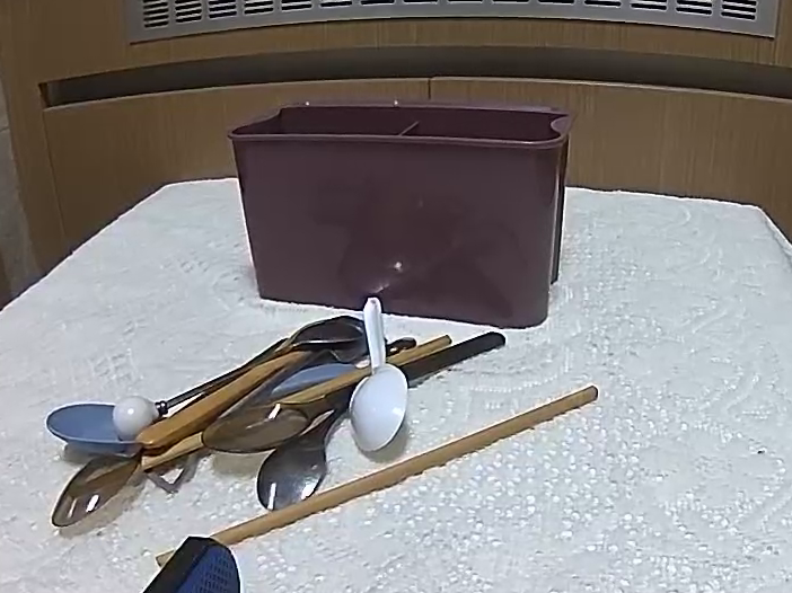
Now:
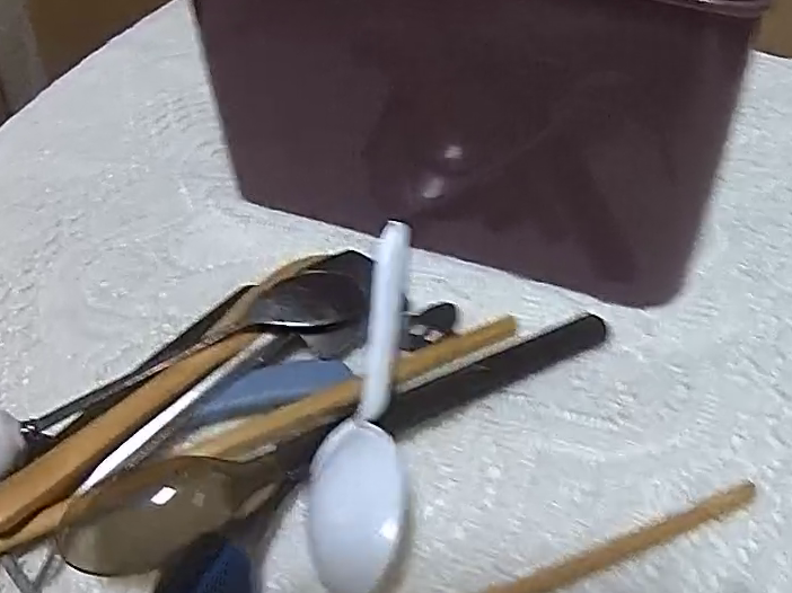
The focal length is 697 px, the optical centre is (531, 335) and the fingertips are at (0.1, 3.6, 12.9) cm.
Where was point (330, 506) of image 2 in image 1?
[365, 405]
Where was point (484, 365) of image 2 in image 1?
[435, 357]
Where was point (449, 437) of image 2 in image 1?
[421, 390]
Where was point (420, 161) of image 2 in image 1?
[377, 269]
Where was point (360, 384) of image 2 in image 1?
[367, 369]
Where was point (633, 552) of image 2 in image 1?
[532, 424]
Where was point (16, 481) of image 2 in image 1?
[160, 425]
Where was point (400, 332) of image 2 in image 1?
[384, 349]
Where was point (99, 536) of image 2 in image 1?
[220, 453]
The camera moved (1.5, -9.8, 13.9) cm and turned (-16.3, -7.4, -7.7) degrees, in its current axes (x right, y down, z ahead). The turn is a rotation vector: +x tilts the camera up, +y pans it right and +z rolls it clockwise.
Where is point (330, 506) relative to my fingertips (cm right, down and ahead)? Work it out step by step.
In image 1: (365, 405)
Lens distortion: small
Corrected for the turn = (365, 405) rotated by (16.3, 7.4, 7.7) degrees = (462, 189)
Disparity in y = 189 - 506 = -317 px
Pixels from centre = 189 - 335 = -146 px
Depth = (focal length * move down - pixels from centre * move ahead) / disparity = (697 * (-9.8) - (-146) * 13.9) / (-317) = (-6830.6 - (-2029.4)) / (-317) = -4801.2 / (-317) = 15.1 cm
Right of the camera: about -4.6 cm
Down from the camera: about 3.9 cm
From the fingertips = (right, down, depth) - fingertips = (-4.6, 3.9, 15.1) - (0.1, 3.6, 12.9) = (-4.7, 0.3, 2.2) cm
Between the fingers? no
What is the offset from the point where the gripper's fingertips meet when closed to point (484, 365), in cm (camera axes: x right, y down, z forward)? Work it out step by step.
In image 1: (435, 357)
Lens distortion: small
Corrected for the turn = (435, 357) rotated by (16.3, 7.4, 7.7) degrees = (536, 148)
Disparity in y = 148 - 365 = -217 px
Pixels from centre = 148 - 335 = -187 px
Depth = (focal length * move down - pixels from centre * move ahead) / disparity = (697 * (-9.8) - (-187) * 13.9) / (-217) = (-6830.6 - (-2599.3)) / (-217) = -4231.3 / (-217) = 19.5 cm
Right of the camera = (x - centre x) * depth / focal length = (484 - 531) * 19.5 / 697 = -1.3 cm
Down from the camera = (y - centre y) * depth / focal length = (365 - 335) * 19.5 / 697 = 0.8 cm
From the fingertips = (right, down, depth) - fingertips = (-1.3, 0.8, 19.5) - (0.1, 3.6, 12.9) = (-1.4, -2.8, 6.6) cm
Between the fingers? no
